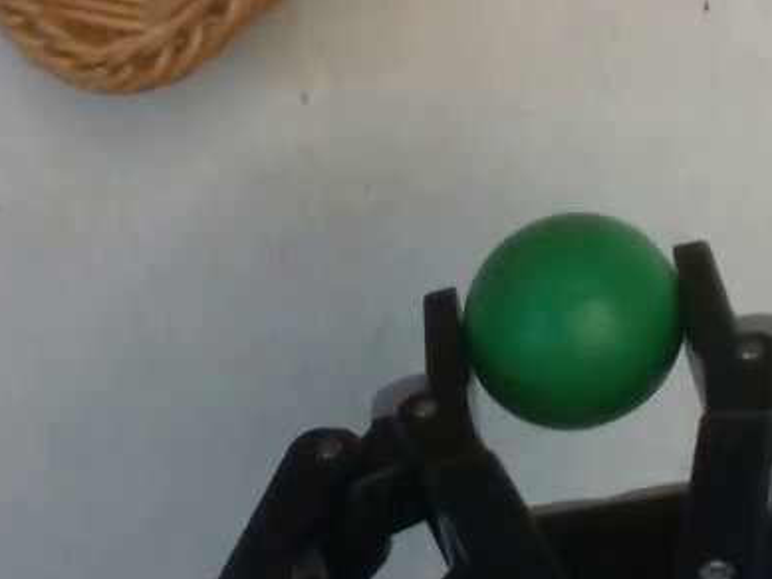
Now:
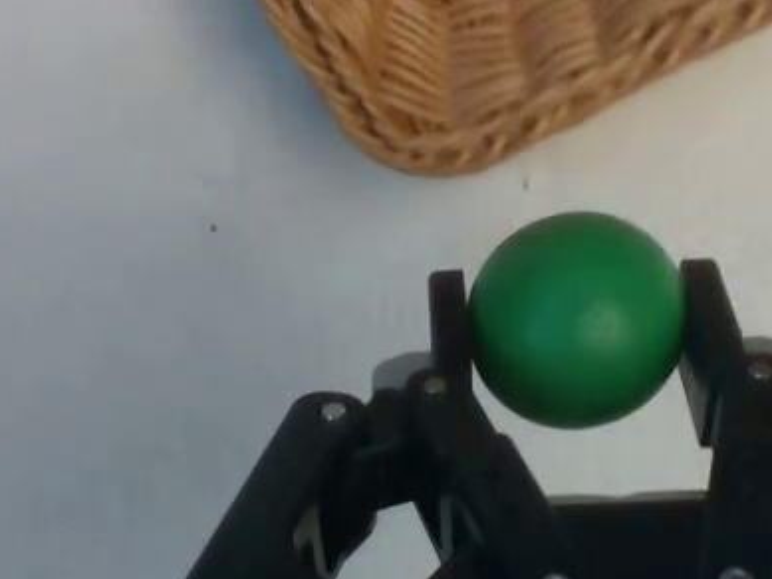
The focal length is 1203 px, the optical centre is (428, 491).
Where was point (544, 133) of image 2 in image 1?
[244, 16]
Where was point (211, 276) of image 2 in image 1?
[10, 259]
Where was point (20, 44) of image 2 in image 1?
out of view
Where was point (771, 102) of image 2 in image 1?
out of view
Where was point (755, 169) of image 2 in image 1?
[552, 37]
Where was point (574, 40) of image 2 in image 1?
out of view
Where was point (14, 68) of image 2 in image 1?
out of view
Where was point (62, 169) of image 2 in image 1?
out of view
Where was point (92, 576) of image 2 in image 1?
out of view
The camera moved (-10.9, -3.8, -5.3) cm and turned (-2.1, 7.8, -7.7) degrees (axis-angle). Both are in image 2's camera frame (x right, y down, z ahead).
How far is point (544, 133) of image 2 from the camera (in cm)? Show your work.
Match in image 1: (244, 16)
Lens distortion: small
Corrected for the turn = (244, 16) rotated by (2.1, -7.8, 7.7) degrees = (140, -82)
Disparity in x = 140 - 544 = -404 px
Pixels from centre = 140 - 428 = -288 px
Depth = (focal length * move right - pixels from centre * move ahead) / disparity = (1203 * (-10.9) - (-288) * (-5.3)) / (-404) = (-13112.7 - 1526.4) / (-404) = -14639.1 / (-404) = 36.2 cm
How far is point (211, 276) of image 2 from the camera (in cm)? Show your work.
Match in image 1: (10, 259)
Lens distortion: small
Corrected for the turn = (10, 259) rotated by (2.1, -7.8, 7.7) degrees = (-147, 129)
Disparity in x = -147 - 211 = -358 px
Pixels from centre = -147 - 428 = -575 px
Depth = (focal length * move right - pixels from centre * move ahead) / disparity = (1203 * (-10.9) - (-575) * (-5.3)) / (-358) = (-13112.7 - 3047.5) / (-358) = -16160.2 / (-358) = 45.1 cm
